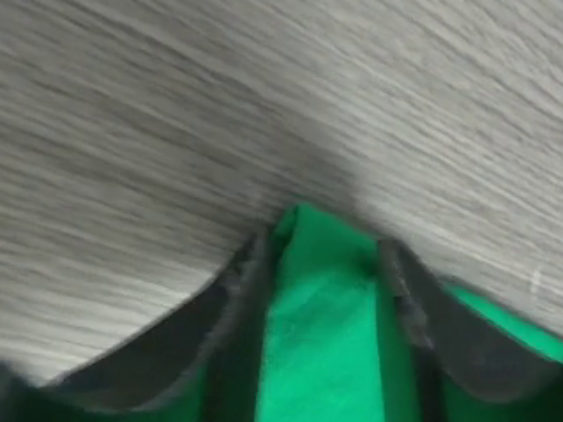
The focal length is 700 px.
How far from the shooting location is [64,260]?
0.14 meters

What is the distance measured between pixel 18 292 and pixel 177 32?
0.200ft

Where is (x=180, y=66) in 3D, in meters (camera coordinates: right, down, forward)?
(-0.019, -0.028, 0.133)

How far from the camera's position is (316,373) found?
169 millimetres

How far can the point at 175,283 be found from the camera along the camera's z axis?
0.15 m

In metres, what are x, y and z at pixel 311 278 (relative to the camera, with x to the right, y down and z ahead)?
(0.007, 0.015, 0.154)

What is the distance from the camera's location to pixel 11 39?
12.1cm

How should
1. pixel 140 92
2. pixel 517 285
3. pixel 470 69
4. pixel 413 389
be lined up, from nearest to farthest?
pixel 413 389 → pixel 140 92 → pixel 470 69 → pixel 517 285

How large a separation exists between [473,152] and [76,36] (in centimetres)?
9.5

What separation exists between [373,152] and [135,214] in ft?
0.18

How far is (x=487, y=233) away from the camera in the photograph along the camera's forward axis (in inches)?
7.08

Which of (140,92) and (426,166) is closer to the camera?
(140,92)

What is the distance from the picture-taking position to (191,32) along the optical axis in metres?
0.13

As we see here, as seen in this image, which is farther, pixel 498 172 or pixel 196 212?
pixel 498 172

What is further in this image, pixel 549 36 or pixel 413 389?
pixel 549 36

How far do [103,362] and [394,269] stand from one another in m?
0.05

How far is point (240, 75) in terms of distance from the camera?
137 mm

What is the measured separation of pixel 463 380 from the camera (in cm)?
6.9

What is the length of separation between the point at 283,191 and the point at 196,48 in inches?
1.49

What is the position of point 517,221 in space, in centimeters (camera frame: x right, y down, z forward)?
(6.3, 0.3, 18.1)

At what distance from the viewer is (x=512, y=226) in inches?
7.16

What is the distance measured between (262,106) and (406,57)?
34 millimetres

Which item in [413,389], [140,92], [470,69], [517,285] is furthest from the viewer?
[517,285]
